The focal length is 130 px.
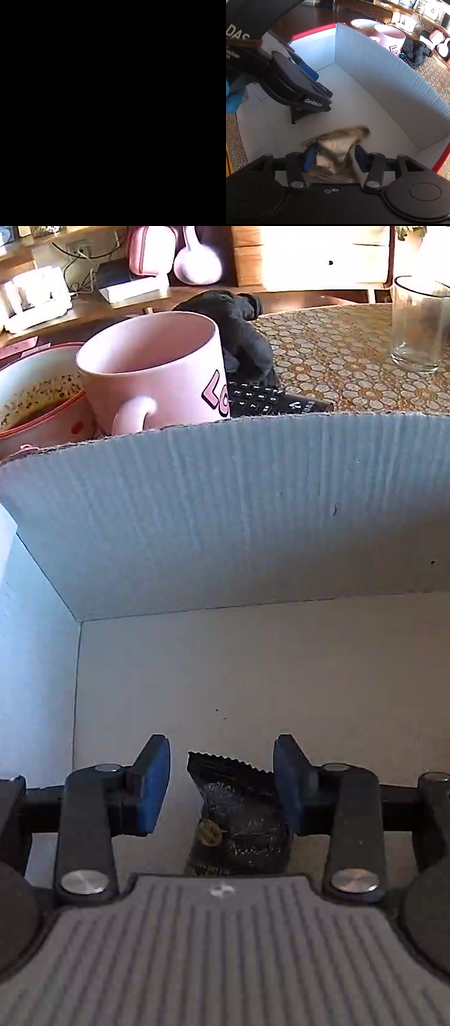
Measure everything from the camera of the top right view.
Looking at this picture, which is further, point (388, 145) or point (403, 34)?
point (403, 34)

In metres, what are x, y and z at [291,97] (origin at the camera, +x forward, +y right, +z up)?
(0.091, -0.034, 0.011)

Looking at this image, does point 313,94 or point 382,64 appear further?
point 382,64

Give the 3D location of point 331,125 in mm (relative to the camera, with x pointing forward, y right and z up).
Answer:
(222, -12, -23)

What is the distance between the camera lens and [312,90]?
104 millimetres

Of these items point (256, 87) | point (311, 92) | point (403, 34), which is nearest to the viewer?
point (311, 92)

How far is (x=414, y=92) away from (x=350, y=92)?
0.429 ft

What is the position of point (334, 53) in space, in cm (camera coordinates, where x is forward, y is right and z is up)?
(27.9, -0.8, 13.7)

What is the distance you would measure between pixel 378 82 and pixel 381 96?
0.027 metres

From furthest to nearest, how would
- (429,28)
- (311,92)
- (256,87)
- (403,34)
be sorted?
(429,28) > (403,34) > (256,87) > (311,92)

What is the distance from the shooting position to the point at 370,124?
8.84 inches

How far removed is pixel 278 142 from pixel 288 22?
7.385 ft

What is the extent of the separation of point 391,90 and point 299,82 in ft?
0.524

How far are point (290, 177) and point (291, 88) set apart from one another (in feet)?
0.194

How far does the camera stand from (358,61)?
232mm

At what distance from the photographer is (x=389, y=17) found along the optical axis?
4.041 ft

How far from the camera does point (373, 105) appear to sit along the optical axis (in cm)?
24.4

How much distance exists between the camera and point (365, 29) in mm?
379

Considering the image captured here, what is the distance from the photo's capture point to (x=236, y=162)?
180 mm

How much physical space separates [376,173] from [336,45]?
26.6 cm

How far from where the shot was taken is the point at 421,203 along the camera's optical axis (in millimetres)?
36

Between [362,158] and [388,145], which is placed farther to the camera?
[388,145]

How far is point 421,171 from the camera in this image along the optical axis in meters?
0.065
